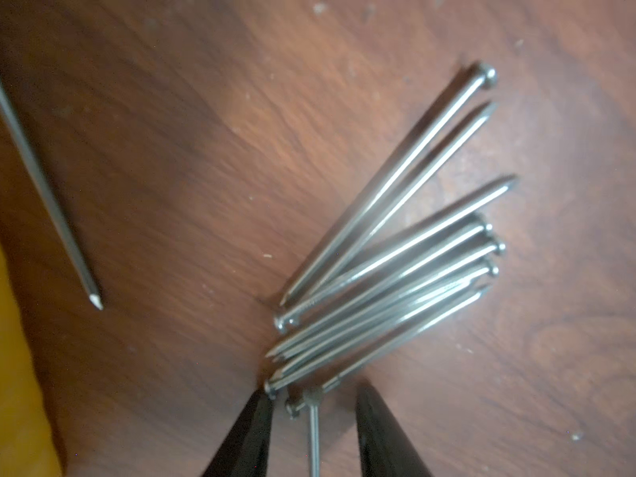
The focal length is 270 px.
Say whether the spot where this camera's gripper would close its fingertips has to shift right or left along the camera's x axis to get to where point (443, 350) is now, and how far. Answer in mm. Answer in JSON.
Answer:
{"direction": "right", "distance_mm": 43}

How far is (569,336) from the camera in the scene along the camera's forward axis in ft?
0.29

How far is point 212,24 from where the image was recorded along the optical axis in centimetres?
6.2

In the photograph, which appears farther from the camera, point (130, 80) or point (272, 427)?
point (272, 427)

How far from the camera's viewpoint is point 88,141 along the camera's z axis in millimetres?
70

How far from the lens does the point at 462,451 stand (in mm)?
105

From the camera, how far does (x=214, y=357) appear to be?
9.1cm

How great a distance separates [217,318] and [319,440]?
0.06 meters

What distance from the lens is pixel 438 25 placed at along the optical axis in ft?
0.20

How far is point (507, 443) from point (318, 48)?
0.475ft

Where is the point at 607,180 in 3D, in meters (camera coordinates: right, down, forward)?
(0.078, -0.015, 0.073)

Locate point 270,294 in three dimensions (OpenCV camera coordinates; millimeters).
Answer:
(-15, 17, 84)

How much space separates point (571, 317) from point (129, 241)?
14.0 centimetres

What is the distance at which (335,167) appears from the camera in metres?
0.07

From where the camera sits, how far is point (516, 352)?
9.0 cm

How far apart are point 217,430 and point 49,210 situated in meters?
0.09

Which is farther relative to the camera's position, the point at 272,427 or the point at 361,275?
the point at 272,427

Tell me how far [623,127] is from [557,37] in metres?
0.03

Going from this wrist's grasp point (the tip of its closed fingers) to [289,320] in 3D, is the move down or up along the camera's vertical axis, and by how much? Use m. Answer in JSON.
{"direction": "up", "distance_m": 0.028}

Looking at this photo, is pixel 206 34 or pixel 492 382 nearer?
pixel 206 34

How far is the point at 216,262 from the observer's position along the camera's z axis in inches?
3.17

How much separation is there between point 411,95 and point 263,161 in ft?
0.13

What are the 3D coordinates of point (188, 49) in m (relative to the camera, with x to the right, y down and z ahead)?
(-0.031, -0.042, 0.064)

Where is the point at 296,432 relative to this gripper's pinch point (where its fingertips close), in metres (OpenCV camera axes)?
(-0.008, 0.018, 0.008)

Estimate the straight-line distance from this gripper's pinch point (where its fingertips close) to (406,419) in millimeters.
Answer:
37
